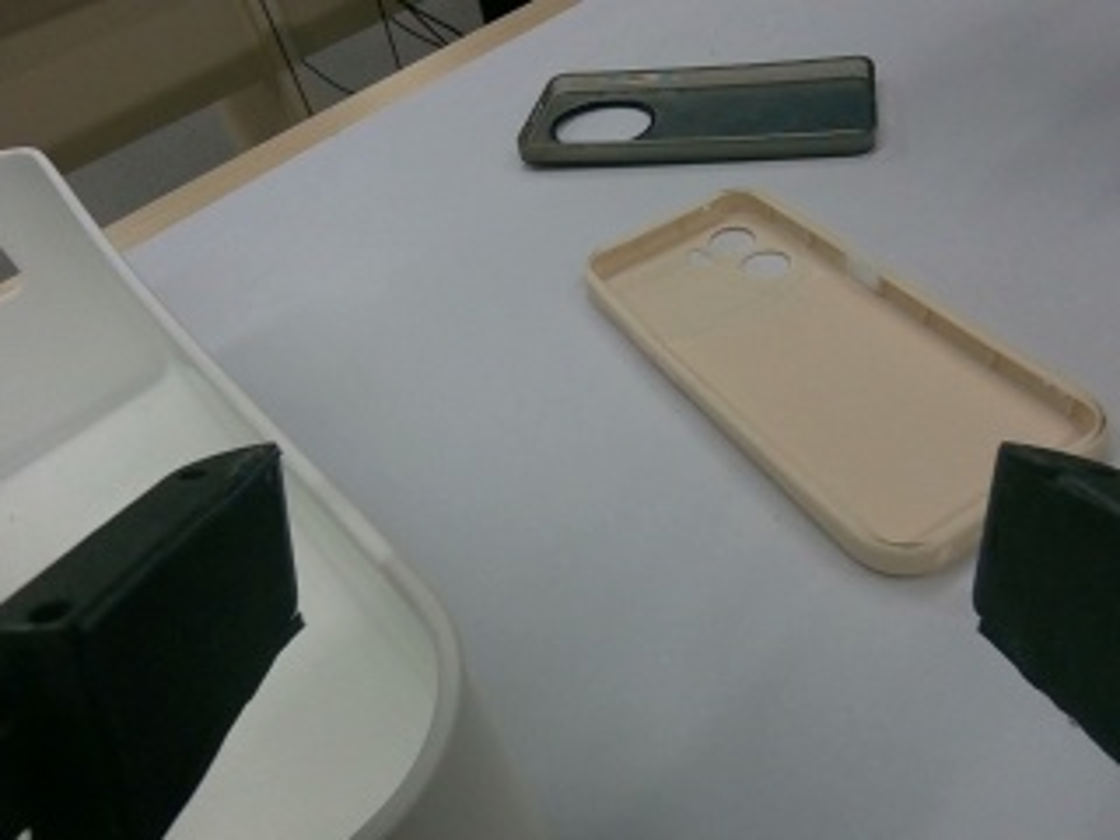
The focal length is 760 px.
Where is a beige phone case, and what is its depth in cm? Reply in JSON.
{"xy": [838, 372], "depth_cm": 24.6}
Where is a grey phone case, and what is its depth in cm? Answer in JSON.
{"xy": [701, 110], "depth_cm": 38.0}
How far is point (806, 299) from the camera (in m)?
0.273
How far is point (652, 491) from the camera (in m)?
0.226
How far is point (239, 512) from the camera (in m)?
0.081
